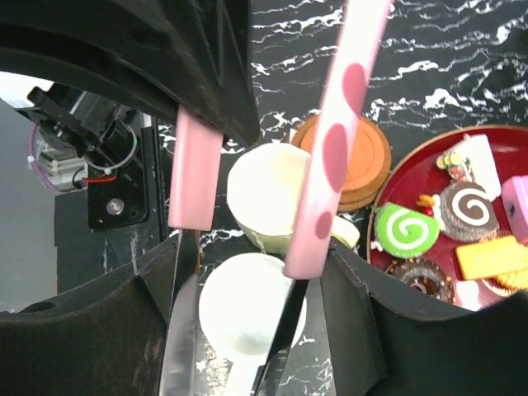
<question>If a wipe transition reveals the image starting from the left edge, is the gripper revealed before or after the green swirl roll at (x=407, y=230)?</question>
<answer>before</answer>
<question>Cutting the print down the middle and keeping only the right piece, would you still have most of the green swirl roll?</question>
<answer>yes</answer>
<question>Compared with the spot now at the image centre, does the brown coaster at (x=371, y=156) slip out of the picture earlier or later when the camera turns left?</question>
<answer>earlier</answer>
